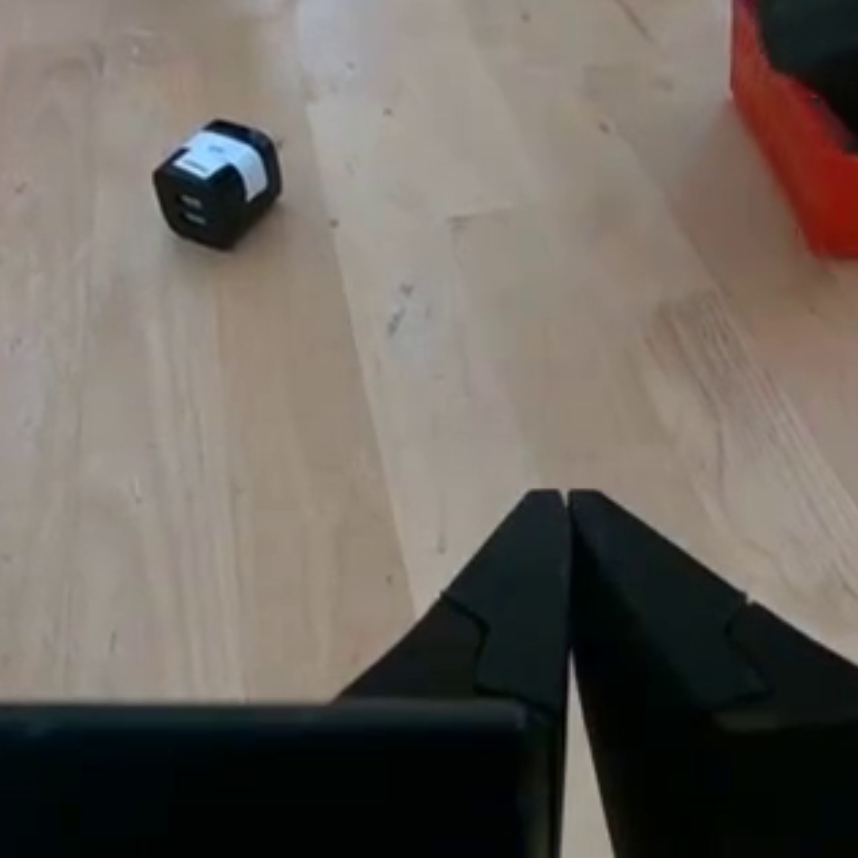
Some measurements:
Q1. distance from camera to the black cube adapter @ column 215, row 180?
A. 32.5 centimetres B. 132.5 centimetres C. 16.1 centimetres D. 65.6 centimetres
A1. A. 32.5 centimetres

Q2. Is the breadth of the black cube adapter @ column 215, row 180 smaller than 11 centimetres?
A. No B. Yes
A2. B. Yes

